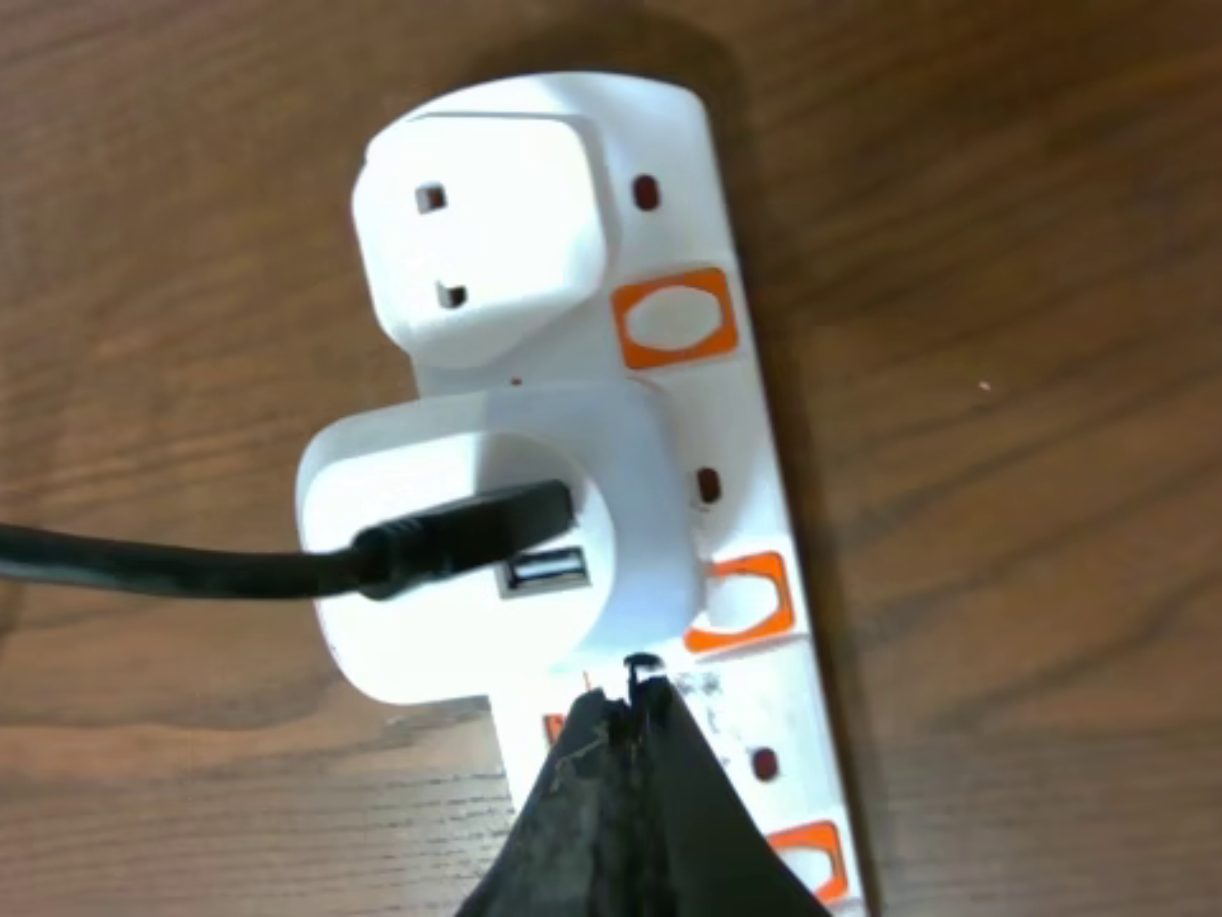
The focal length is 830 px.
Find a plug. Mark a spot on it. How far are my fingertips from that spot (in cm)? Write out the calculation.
Where the fingertips would meet: pixel (593, 758), depth ≈ 9.5 cm
Plug: pixel (482, 220), depth ≈ 15.3 cm
Ahead = object depth - fingertip depth = 15.3 - 9.5 = 5.8 cm
Right of the fingertips ≈ -2.1 cm
Down from the fingertips ≈ -7.8 cm
Straight-line distance = √(ahead² + right² + down²) = √(5.8² + (-2.1)² + (-7.8)²) = 9.9 cm
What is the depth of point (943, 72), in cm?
15.8
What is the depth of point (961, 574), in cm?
16.7
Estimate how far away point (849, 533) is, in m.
0.17
